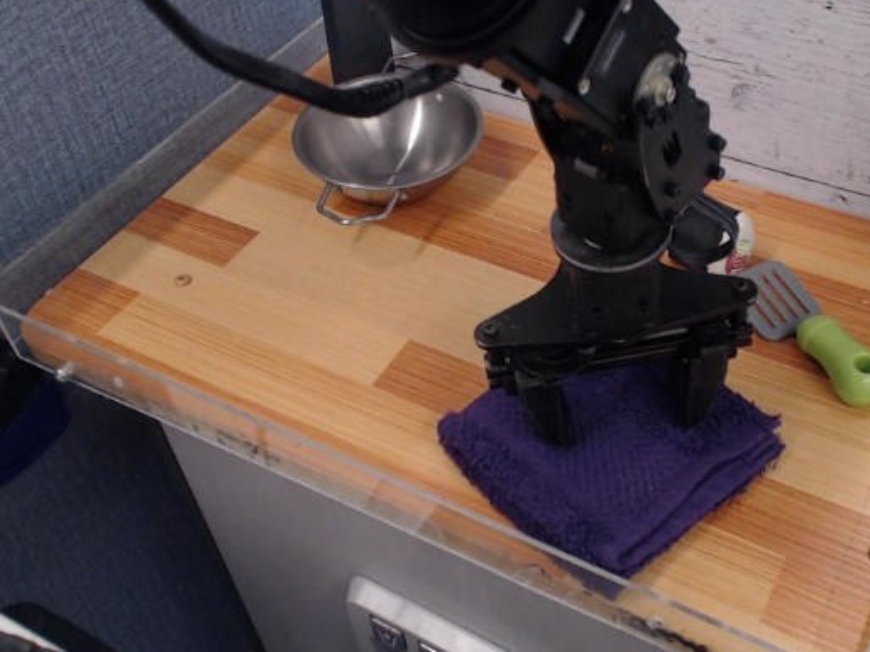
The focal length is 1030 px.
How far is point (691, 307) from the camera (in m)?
0.372
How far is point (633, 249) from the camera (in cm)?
32.9
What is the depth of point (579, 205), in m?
0.325
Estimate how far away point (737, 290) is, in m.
0.375
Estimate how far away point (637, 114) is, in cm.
27.8
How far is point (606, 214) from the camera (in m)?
0.318
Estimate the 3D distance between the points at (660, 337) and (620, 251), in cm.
7.0
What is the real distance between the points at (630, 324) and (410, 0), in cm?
17.2
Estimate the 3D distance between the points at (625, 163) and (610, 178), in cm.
0.7
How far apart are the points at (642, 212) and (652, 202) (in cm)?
1.2
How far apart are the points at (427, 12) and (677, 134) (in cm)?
10.6
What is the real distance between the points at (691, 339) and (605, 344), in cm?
3.8
